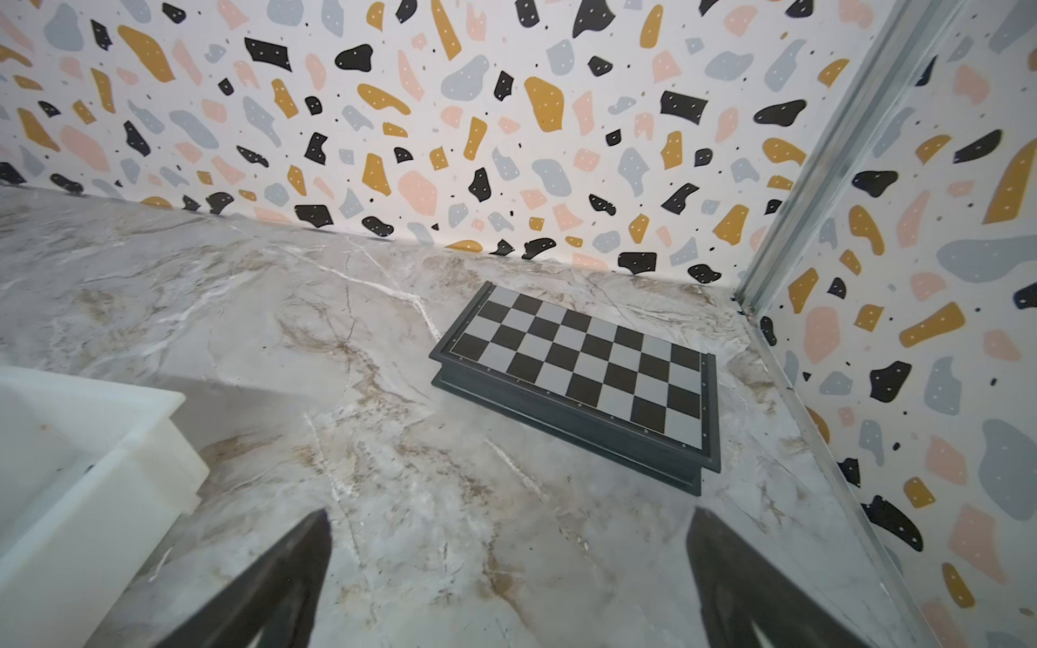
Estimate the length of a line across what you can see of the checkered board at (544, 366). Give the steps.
Actual size ≈ 24.4 cm
Edge pixels: (447, 335), (716, 423)
Size in pixels = √((716 - 447)² + (423 - 335)²) = 283 px
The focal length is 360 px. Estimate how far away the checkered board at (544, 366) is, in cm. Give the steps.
Distance from the camera = focal length × actual size / size in pixels = 360 × 24.4 / 283 = 31.0 cm
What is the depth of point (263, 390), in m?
0.33
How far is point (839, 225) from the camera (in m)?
0.42
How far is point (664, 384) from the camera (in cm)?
32.4
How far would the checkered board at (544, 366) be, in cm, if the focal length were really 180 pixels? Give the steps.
Distance from the camera = focal length × actual size / size in pixels = 180 × 24.4 / 283 = 15.5 cm
